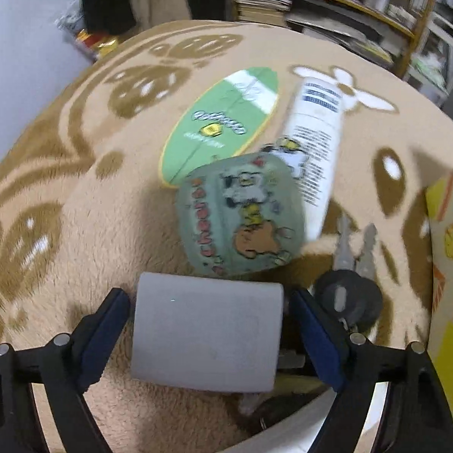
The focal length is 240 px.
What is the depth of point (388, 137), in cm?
14.7
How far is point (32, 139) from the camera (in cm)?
19.2
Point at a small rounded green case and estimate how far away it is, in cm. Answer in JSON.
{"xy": [239, 207], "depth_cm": 9.8}
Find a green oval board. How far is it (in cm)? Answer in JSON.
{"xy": [220, 126], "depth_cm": 14.4}
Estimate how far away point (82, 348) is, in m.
0.065
